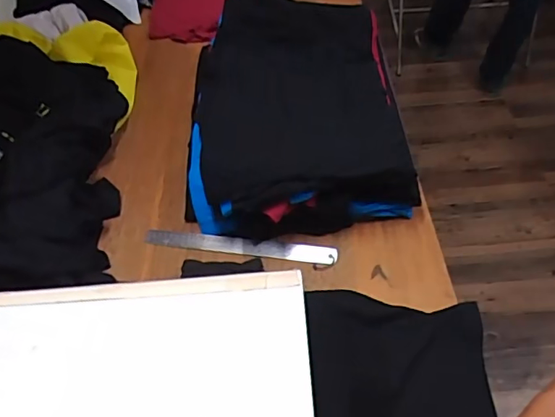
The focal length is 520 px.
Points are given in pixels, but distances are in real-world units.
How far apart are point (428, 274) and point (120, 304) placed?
1.510 feet

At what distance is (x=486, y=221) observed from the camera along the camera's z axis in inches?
71.28

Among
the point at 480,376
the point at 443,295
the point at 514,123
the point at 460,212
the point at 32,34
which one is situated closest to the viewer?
the point at 480,376

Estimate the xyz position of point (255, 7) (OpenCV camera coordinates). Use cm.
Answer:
(-4.3, -40.3, 102.9)

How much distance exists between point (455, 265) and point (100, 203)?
120.6cm

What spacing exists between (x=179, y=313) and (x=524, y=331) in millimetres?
1275

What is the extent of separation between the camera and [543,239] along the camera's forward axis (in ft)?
5.714

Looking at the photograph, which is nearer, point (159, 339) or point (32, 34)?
point (159, 339)

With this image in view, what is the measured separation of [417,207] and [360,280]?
16.6cm

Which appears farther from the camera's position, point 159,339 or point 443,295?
point 443,295

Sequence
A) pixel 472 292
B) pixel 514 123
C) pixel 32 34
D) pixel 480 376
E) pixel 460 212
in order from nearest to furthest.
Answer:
pixel 480 376
pixel 32 34
pixel 472 292
pixel 460 212
pixel 514 123

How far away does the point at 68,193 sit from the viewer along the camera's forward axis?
0.858 m

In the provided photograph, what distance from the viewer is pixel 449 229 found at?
5.905 ft

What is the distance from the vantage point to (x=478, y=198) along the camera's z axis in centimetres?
188.1

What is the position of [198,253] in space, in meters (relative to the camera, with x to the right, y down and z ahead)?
(-0.129, 0.074, 0.865)

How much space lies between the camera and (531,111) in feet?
7.081

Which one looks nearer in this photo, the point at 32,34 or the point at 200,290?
the point at 200,290

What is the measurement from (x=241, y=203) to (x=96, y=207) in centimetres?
27.1

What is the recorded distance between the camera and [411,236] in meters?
0.862

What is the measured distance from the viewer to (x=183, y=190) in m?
0.940

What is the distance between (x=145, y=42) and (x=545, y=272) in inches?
54.95

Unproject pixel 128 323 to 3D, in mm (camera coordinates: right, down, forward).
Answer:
(-171, 132, 614)

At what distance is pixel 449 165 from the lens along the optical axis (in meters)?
1.980
